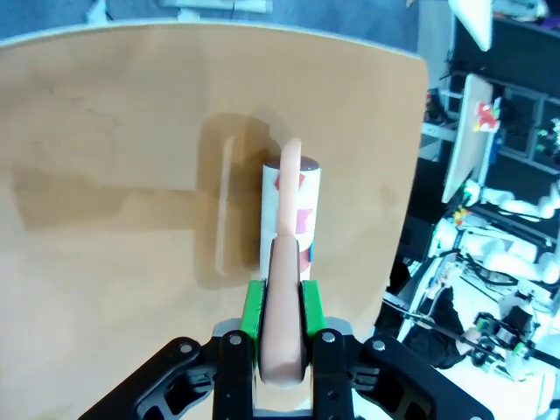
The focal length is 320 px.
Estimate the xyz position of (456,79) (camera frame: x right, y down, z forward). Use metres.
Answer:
(2.313, -1.775, 3.439)

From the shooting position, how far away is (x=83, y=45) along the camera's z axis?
0.365 ft

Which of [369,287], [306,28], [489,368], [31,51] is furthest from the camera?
[489,368]

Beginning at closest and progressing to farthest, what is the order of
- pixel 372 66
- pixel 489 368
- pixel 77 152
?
pixel 77 152, pixel 372 66, pixel 489 368

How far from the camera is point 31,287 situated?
12.4 cm

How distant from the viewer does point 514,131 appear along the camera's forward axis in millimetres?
3176

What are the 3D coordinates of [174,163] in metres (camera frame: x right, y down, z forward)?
(-0.061, -0.030, 0.176)

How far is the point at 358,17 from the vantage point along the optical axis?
5.207 ft

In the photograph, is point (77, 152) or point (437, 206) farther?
point (437, 206)

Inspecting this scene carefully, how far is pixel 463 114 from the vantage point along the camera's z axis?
3.737ft

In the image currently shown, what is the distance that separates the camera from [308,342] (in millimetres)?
115

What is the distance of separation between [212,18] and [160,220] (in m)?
1.051

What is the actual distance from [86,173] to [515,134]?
14.757 feet

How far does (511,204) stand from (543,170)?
7.437 ft

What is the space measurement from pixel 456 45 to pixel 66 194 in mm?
4574

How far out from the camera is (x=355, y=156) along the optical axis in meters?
0.341

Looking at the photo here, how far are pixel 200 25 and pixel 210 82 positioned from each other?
0.116 ft

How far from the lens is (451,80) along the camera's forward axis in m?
3.505

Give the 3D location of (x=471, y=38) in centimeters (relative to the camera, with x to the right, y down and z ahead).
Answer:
(247.1, -228.0, 310.4)

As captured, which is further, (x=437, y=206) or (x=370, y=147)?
(x=437, y=206)

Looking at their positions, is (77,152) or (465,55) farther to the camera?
(465,55)

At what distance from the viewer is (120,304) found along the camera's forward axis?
174mm

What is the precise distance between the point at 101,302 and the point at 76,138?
9.5 cm
